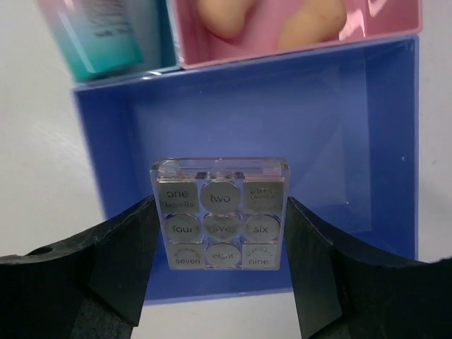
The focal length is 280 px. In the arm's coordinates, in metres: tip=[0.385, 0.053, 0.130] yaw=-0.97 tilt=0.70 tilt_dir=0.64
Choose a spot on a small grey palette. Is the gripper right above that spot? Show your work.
Small grey palette: at (222, 205)
Going straight down, the gripper lands at: (221, 203)
Gap right in the image ≈ 0.001 m
Gap up in the image ≈ 0.004 m
Image right, in the arm's axes = (cos(yaw), sin(yaw)) = (cos(-0.97), sin(-0.97)) = (0.565, -0.825)
Image up, in the arm's axes = (-sin(yaw), cos(yaw)) = (0.825, 0.565)
Move = gap right × image right + gap up × image up = 0.001 × (0.565, -0.825) + 0.004 × (0.825, 0.565) = (0.004, 0.001) m
Target = tip + move = (0.385, 0.053) + (0.004, 0.001) = (0.389, 0.054) m
Distance to move = √(0.004² + 0.001²) = 0.004 m
Lined up (within 0.02 m)? 0.004 < 0.02, so yes
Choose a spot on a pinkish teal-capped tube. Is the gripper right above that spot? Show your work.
Pinkish teal-capped tube: at (92, 30)
Going straight down, the gripper lands at: (221, 203)
Gap right in the image ≈ -0.072 m
Gap up in the image ≈ 0.092 m
Image right, in the arm's axes = (cos(yaw), sin(yaw)) = (cos(-0.97), sin(-0.97)) = (0.565, -0.825)
Image up, in the arm's axes = (-sin(yaw), cos(yaw)) = (0.825, 0.565)
Move = gap right × image right + gap up × image up = -0.072 × (0.565, -0.825) + 0.092 × (0.825, 0.565) = (0.035, 0.111) m
Target = tip + move = (0.385, 0.053) + (0.035, 0.111) = (0.420, 0.164) m
Distance to move = √(0.035² + 0.111²) = 0.116 m
Lined up (within 0.02 m)? 0.116 ≥ 0.02, so no
